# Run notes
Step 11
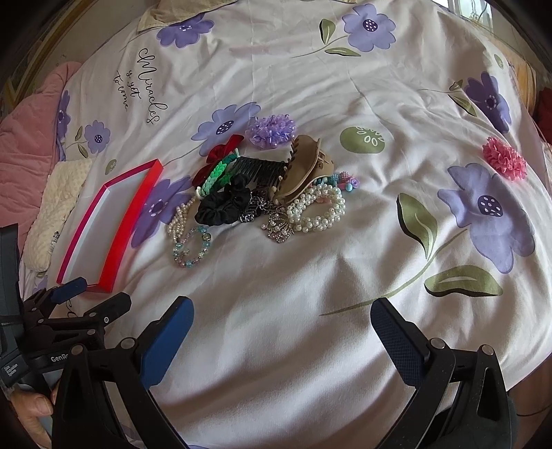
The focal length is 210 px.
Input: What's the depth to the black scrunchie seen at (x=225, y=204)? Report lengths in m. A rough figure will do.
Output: The black scrunchie seen at (x=225, y=204) has a depth from the camera of 0.25 metres.
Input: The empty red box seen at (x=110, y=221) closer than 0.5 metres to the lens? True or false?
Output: true
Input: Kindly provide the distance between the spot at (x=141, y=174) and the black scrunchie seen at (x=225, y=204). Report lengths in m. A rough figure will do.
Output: Straight-line distance, the spot at (x=141, y=174) to the black scrunchie seen at (x=225, y=204): 0.31 metres.
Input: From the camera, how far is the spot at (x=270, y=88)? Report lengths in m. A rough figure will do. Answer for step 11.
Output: The depth of the spot at (x=270, y=88) is 0.42 metres.
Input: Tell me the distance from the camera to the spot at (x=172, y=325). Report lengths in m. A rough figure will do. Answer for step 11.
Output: The z-distance from the camera to the spot at (x=172, y=325) is 0.08 metres.
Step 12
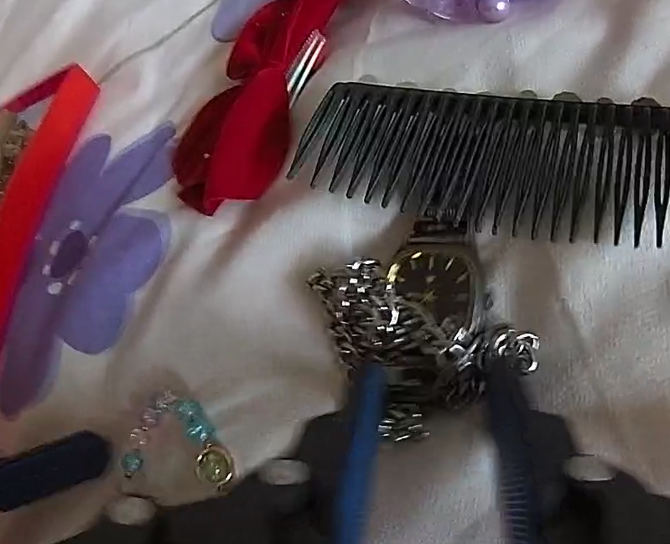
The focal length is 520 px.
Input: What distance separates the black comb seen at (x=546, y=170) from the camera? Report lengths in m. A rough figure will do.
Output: Along the camera's viewing axis, the black comb seen at (x=546, y=170) is 0.13 metres out.
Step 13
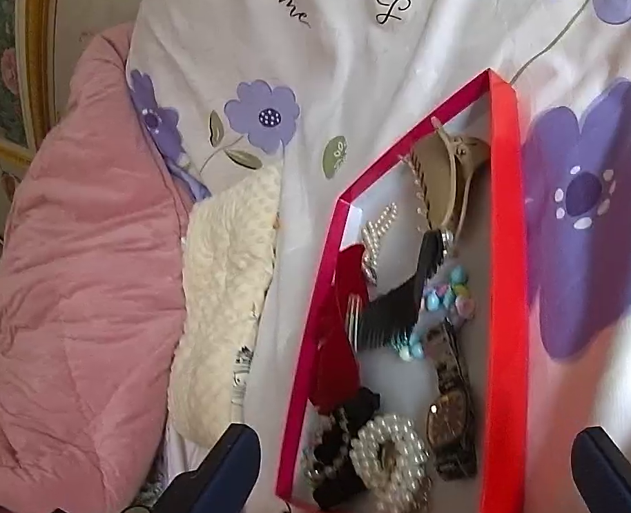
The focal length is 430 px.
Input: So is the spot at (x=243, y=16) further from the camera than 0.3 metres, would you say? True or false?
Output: true
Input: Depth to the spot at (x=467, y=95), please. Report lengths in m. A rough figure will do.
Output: The spot at (x=467, y=95) sits 0.29 metres from the camera.
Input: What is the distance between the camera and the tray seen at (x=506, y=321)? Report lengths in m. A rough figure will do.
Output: The distance between the lens and the tray seen at (x=506, y=321) is 0.17 metres.
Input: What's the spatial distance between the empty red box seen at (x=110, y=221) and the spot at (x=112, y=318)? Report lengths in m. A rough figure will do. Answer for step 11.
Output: The straight-line distance between the empty red box seen at (x=110, y=221) and the spot at (x=112, y=318) is 0.32 metres.
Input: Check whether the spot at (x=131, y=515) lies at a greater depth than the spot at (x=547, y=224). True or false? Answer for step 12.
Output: false
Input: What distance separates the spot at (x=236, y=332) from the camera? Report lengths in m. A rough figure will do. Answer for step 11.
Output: The spot at (x=236, y=332) lies at roughly 0.15 metres from the camera.
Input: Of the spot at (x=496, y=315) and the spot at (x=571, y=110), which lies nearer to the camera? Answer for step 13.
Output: For the spot at (x=496, y=315) versus the spot at (x=571, y=110), closer to the camera is the spot at (x=496, y=315).
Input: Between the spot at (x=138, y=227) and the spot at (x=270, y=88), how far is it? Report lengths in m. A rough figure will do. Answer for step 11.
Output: A string stretched from the spot at (x=270, y=88) to the spot at (x=138, y=227) would measure 0.42 metres.
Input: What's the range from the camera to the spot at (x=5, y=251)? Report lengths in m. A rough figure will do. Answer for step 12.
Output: The estimated depth of the spot at (x=5, y=251) from the camera is 0.24 metres.
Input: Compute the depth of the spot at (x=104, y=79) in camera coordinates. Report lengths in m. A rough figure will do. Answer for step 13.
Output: The camera is separated from the spot at (x=104, y=79) by 0.74 metres.
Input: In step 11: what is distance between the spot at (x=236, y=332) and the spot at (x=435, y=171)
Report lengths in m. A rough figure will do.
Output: The 3D distance between the spot at (x=236, y=332) and the spot at (x=435, y=171) comes to 0.30 metres.
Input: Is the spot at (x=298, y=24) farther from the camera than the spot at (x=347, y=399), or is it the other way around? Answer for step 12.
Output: Measured from the camera, the farther of the spot at (x=298, y=24) and the spot at (x=347, y=399) is the spot at (x=298, y=24).
